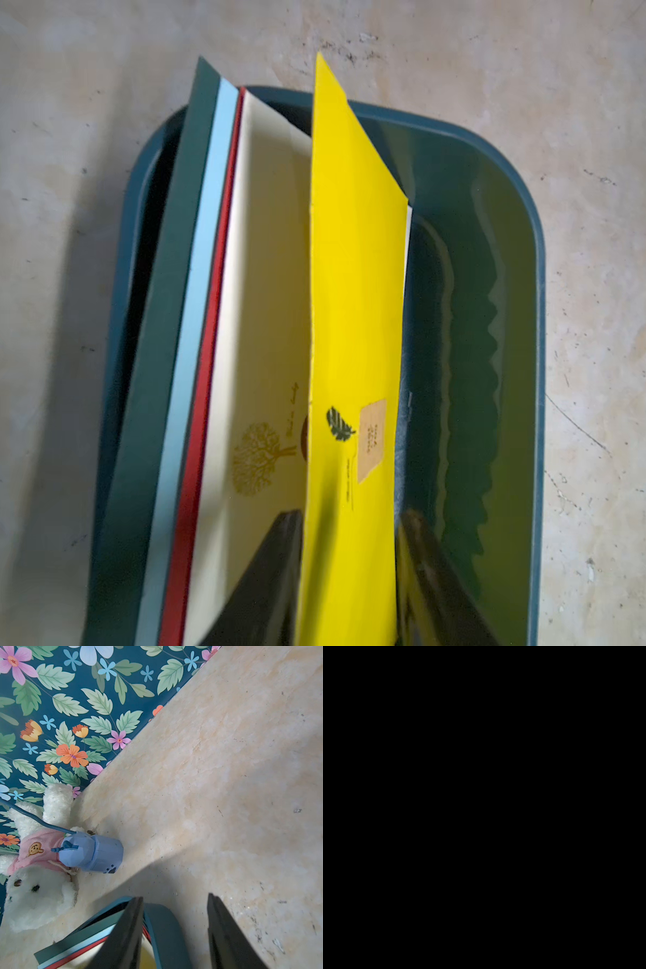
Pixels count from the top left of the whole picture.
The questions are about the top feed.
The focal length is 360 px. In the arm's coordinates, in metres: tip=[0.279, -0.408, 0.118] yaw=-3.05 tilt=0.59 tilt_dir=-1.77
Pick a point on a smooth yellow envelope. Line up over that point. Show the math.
Smooth yellow envelope: at (354, 251)
Where the gripper would land: (319, 442)
Offset right in the picture ≈ -0.001 m
Offset up in the picture ≈ 0.069 m
Picture right, in the arm's axes = (cos(yaw), sin(yaw)) = (cos(-3.05), sin(-3.05)) = (-0.996, -0.091)
Picture up, in the arm's axes = (-sin(yaw), cos(yaw)) = (0.091, -0.996)
Move = offset right · picture right + offset up · picture up = -0.001 · (-0.996, -0.091) + 0.069 · (0.091, -0.996) = (0.007, -0.069) m
Target = tip + move = (0.279, -0.408) + (0.007, -0.069) = (0.286, -0.477) m
Distance to move = √(0.007² + (-0.069)²) = 0.069 m
Lined up already (within 0.02 m)? 0.069 ≥ 0.02, so no
